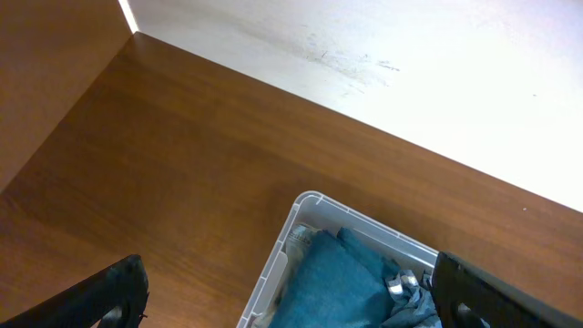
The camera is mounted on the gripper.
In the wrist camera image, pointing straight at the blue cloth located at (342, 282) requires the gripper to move down.
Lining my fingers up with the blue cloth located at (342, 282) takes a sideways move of 7cm to the right.
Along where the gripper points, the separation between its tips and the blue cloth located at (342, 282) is 23cm.
